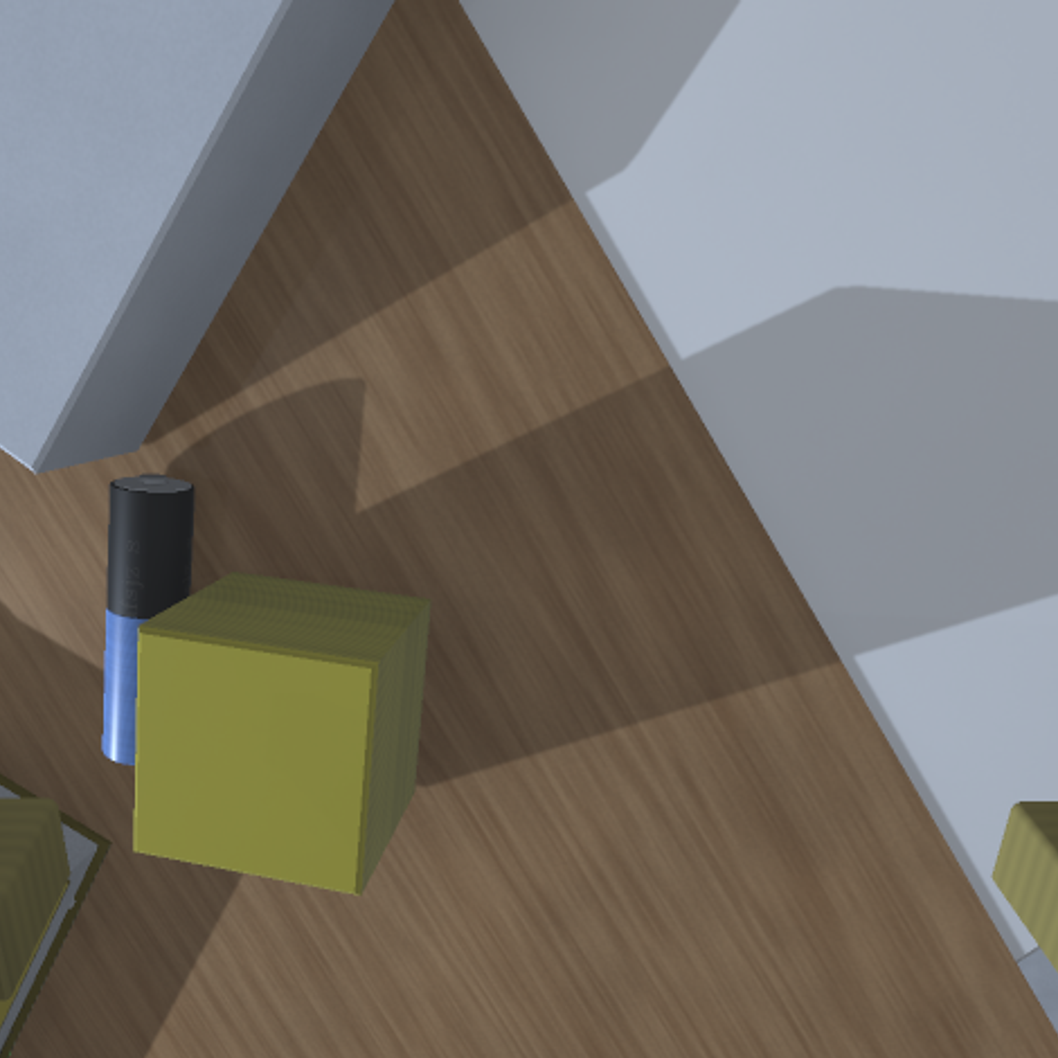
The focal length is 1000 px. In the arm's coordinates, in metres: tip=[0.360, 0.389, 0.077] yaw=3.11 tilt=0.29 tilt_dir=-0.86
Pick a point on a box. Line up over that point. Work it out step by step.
Box: at (39, 192)
Spot straight below the gripper: (573, 663)
Error right in the image ~ -0.074 m
Error up in the image ~ 0.075 m
Image right, in the arm's axes = (cos(yaw), sin(yaw)) = (cos(3.11), sin(3.11)) = (-1.000, 0.032)
Image up, in the arm's axes = (-sin(yaw), cos(yaw)) = (-0.032, -1.000)
Move = error right * image right + error up * image up = -0.074 * (-1.000, 0.032) + 0.075 * (-0.032, -1.000) = (0.072, -0.077) m
Target = tip + move = (0.360, 0.389) + (0.072, -0.077) = (0.432, 0.312) m
Length of the move = sqrt(0.072**2 + (-0.077)**2) = 0.105 m
Already lined up (within 0.02 m)? 0.105 >= 0.02, so no
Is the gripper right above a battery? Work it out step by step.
Battery: at (140, 586)
Spot straight below the gripper: (573, 663)
Error right in the image ~ -0.072 m
Error up in the image ~ 0.013 m
Image right, in the arm's axes = (cos(yaw), sin(yaw)) = (cos(3.11), sin(3.11)) = (-1.000, 0.032)
Image up, in the arm's axes = (-sin(yaw), cos(yaw)) = (-0.032, -1.000)
Move = error right * image right + error up * image up = -0.072 * (-1.000, 0.032) + 0.013 * (-0.032, -1.000) = (0.072, -0.015) m
Target = tip + move = (0.360, 0.389) + (0.072, -0.015) = (0.432, 0.374) m
Length of the move = sqrt(0.072**2 + (-0.015)**2) = 0.074 m
Lined up (within 0.02 m)? 0.074 >= 0.02, so no
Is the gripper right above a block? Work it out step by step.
Block: at (280, 728)
Spot straight below the gripper: (573, 663)
Error right in the image ~ -0.040 m
Error up in the image ~ 0.000 m
Image right, in the arm's axes = (cos(yaw), sin(yaw)) = (cos(3.11), sin(3.11)) = (-1.000, 0.032)
Image up, in the arm's axes = (-sin(yaw), cos(yaw)) = (-0.032, -1.000)
Move = error right * image right + error up * image up = -0.040 * (-1.000, 0.032) + 0.000 * (-0.032, -1.000) = (0.040, -0.001) m
Target = tip + move = (0.360, 0.389) + (0.040, -0.001) = (0.400, 0.388) m
Length of the move = sqrt(0.040**2 + (-0.001)**2) = 0.040 m
Lined up (within 0.02 m)? 0.040 >= 0.02, so no
